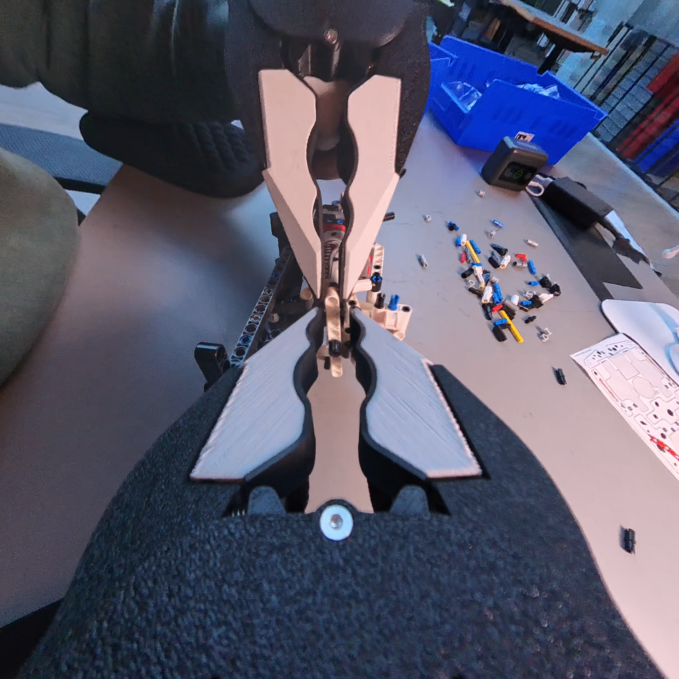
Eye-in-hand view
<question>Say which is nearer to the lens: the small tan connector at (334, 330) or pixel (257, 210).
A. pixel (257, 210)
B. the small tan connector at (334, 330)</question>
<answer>B.</answer>
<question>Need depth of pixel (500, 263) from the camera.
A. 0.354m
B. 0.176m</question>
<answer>A.</answer>
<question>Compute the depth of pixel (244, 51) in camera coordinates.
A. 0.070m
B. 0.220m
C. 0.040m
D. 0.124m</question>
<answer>D.</answer>
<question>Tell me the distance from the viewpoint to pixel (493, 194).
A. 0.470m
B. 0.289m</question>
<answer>A.</answer>
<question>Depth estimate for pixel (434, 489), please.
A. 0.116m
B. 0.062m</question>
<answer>B.</answer>
